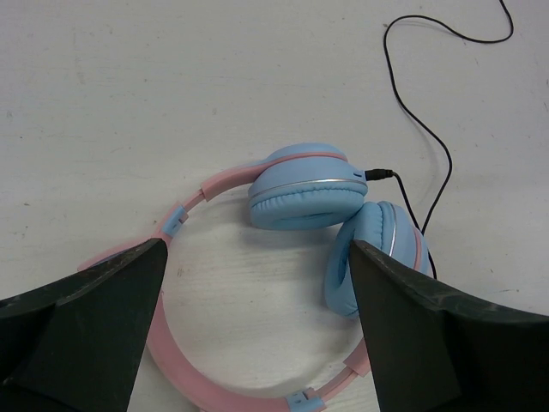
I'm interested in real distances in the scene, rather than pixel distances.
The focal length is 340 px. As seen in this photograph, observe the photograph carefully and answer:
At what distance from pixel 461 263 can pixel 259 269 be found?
0.641ft

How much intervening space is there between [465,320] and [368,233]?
6.46 inches

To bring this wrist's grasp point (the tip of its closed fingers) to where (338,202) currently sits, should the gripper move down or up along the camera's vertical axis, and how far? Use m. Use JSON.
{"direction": "up", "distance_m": 0.021}

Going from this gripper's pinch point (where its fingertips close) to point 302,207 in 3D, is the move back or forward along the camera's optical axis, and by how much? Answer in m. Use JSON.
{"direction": "forward", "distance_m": 0.078}

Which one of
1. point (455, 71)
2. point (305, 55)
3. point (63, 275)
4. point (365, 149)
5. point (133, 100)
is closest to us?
point (63, 275)

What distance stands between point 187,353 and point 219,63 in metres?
0.267

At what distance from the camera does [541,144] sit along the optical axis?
39.8cm

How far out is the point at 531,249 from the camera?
1.120 feet

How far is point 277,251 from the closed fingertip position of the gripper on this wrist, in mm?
136

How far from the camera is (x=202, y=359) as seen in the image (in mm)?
244

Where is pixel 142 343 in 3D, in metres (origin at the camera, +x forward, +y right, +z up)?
(0.127, -0.048, -0.051)

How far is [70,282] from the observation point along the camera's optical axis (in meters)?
0.094

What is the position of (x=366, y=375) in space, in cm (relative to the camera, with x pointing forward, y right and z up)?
(26.4, 7.8, -13.1)

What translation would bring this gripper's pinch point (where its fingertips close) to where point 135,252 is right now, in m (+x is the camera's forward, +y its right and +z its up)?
(-0.026, -0.044, 0.001)

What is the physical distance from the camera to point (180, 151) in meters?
0.295

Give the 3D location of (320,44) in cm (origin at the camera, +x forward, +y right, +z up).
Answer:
(37.5, 5.9, 18.5)

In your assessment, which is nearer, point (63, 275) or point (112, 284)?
point (112, 284)

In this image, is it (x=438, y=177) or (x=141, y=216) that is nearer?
(x=141, y=216)

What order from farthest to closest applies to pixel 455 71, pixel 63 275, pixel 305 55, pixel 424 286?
pixel 455 71, pixel 305 55, pixel 63 275, pixel 424 286

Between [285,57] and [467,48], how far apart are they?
25.2 centimetres

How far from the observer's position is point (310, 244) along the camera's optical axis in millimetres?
291

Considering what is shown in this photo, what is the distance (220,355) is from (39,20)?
33.9 centimetres

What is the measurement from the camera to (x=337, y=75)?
0.364 metres

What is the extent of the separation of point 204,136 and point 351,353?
222mm

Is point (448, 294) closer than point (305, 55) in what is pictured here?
Yes

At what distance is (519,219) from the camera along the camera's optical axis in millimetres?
351

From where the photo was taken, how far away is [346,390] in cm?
25.7
